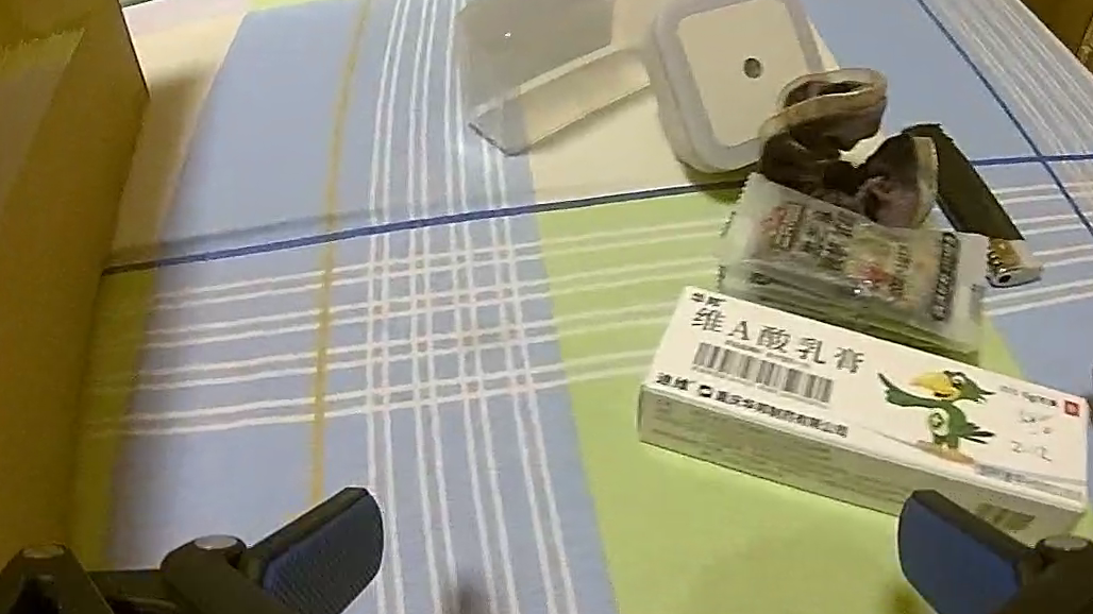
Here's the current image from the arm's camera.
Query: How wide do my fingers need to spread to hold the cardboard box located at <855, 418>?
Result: 46 millimetres
